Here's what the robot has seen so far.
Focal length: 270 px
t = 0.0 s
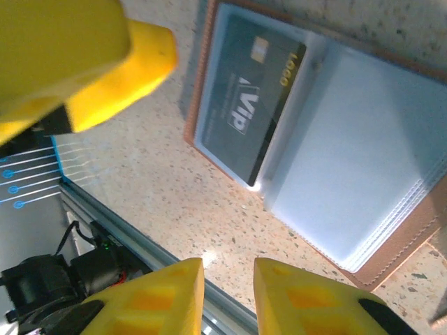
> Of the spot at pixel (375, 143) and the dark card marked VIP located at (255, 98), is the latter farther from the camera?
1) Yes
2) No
1
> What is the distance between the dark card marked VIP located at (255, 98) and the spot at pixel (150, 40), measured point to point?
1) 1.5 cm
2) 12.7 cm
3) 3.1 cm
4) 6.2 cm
4
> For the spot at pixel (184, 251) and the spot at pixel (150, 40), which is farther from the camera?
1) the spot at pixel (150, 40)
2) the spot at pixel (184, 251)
2
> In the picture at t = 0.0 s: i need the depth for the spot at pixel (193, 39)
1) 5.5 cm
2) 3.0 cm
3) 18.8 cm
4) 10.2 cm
3
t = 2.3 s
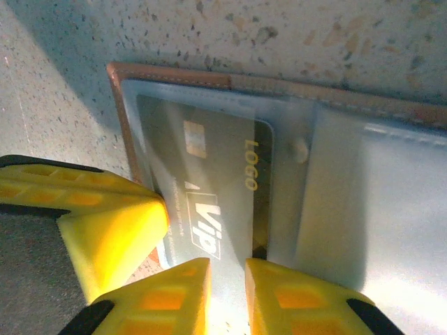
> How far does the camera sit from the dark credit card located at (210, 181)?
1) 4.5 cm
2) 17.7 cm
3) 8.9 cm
3
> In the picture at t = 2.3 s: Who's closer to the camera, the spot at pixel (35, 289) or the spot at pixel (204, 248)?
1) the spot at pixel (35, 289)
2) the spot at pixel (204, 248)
1
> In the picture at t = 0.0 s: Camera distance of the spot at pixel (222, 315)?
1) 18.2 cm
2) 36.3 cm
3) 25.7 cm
3
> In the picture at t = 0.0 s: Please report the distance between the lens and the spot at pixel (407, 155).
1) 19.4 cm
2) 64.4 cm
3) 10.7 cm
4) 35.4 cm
3
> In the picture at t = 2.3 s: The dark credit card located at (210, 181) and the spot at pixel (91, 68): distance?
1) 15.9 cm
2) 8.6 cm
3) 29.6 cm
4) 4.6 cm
2
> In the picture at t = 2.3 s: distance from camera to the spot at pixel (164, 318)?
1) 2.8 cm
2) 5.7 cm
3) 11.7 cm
2
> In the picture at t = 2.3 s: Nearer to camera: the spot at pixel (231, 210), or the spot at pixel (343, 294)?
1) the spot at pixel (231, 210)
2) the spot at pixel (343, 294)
2
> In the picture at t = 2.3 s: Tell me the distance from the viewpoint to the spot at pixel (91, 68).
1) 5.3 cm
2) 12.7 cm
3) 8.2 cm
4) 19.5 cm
2
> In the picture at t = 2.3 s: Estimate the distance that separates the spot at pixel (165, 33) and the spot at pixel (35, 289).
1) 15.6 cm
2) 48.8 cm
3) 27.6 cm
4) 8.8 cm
4
